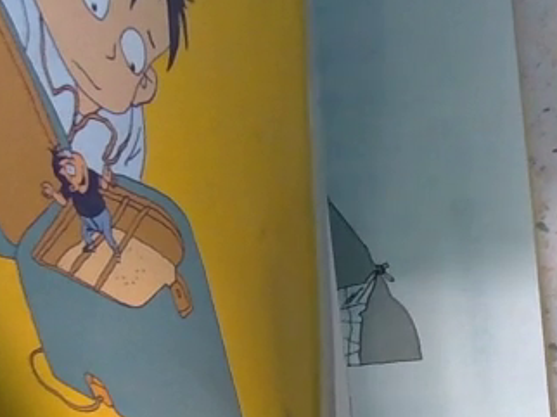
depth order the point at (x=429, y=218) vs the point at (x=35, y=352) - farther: The point at (x=35, y=352).
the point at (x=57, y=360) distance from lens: 15 centimeters.
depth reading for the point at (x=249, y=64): 13 centimeters.
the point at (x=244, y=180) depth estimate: 13 centimeters.
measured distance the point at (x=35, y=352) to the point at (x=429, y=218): 9 centimeters.
